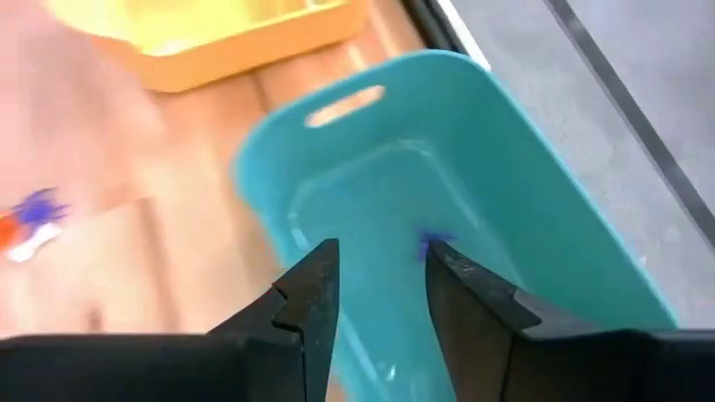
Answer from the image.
(1) Would the purple spider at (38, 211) have to move leftward in the picture to reach its centre?
Solution: no
(2) Suppose the purple spider were carried across to the other side of the gripper. Would the gripper then be to the right of it, as the camera sees it?
Solution: no
